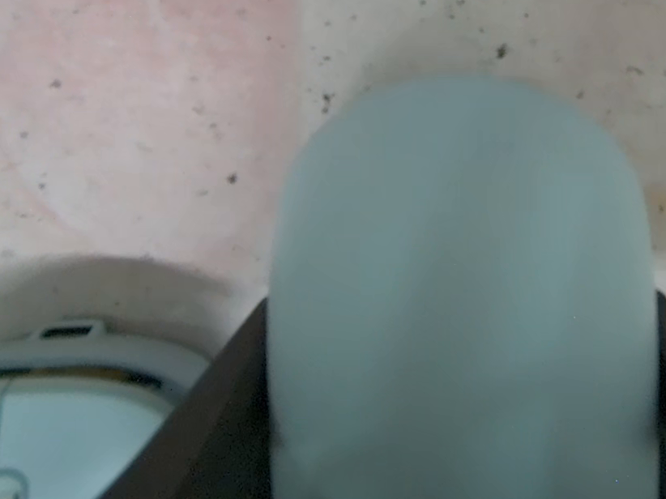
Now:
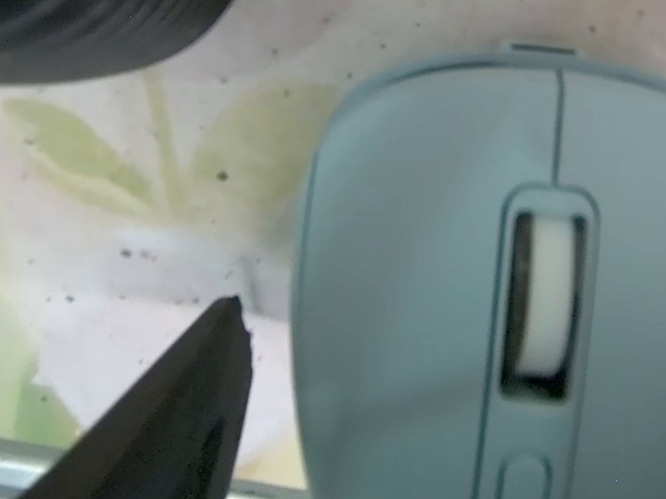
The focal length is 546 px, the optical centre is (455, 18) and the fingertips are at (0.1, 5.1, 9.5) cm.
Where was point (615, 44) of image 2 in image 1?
[138, 310]
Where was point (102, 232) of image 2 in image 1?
out of view
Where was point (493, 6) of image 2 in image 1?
[37, 299]
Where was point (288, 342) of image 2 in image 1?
out of view
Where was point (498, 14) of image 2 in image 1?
[43, 304]
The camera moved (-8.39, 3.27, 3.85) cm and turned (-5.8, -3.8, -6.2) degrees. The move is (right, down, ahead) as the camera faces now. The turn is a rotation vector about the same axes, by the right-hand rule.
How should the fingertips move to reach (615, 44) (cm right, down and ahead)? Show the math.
In image 1: (138, 310)
Lens distortion: small
Corrected for the turn = (138, 310) rotated by (5.8, 3.8, 6.2) degrees = (173, 203)
Parallax in x = 173 − 615 = -442 px
Pixels from centre = 173 − 455 = -282 px
Depth = (focal length × move right − pixels from centre × move ahead) / parallax = (546 × (-8.39) − (-282) × 3.85) / (-442) = (-4580.94 − (-1085.7)) / (-442) = -3495.24 / (-442) = 7.9 cm
Right of the camera = (x − centre x) × depth / focal length = (615 − 455) × 7.9 / 546 = 2.3 cm
Down from the camera = (y − centre y) × depth / focal length = (44 − 18) × 7.9 / 546 = 0.4 cm
From the fingertips = (right, down, depth) − fingertips = (2.3, 0.4, 7.9) − (0.1, 5.1, 9.5) = (2.2, -4.7, -1.6) cm
Would the fingertips close on that exact spot? no
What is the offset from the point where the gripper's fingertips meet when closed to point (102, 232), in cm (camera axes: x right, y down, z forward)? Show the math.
In image 1: out of view, so can't triangulate
Depth by eye ≈ 9.7 cm
Right of the camera ≈ -6.3 cm
Down from the camera ≈ 3.6 cm
From the fingertips = (right, down, depth) − fingertips = (-6.3, 3.6, 9.7) − (0.1, 5.1, 9.5) = (-6.4, -1.5, 0.2) cm
Would the fingertips close on that exact spot? no
